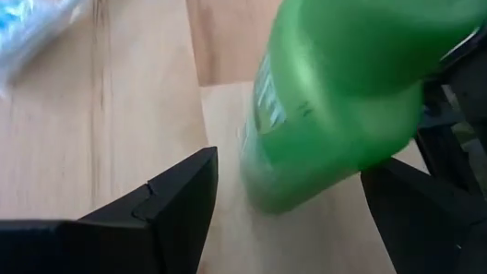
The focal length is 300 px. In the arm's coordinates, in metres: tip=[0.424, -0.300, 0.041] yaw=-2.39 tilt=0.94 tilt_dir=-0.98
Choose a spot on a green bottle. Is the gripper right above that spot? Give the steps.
Green bottle: pixel (354, 84)
Spot straight below the gripper: (291, 166)
Gap right in the image ≈ -0.007 m (as if seen from straight overhead; perspective puts the point's pixel right of the landing spot)
Gap up in the image ≈ -0.010 m (as if seen from straight overhead; perspective puts the point's pixel above the landing spot)
Image right, in the arm's axes = (cos(yaw), sin(yaw)) = (cos(-2.39), sin(-2.39)) = (-0.731, -0.683)
Image up, in the arm's axes = (-sin(yaw), cos(yaw)) = (0.683, -0.731)
Move = gap right × image right + gap up × image up = -0.007 × (-0.731, -0.683) + (-0.010) × (0.683, -0.731) = (-0.002, 0.012) m
Target = tip + move = (0.424, -0.300) + (-0.002, 0.012) = (0.422, -0.288) m
Distance to move = √((-0.002)² + 0.012²) = 0.012 m
Lined up (within 0.02 m)? 0.012 < 0.02, so yes
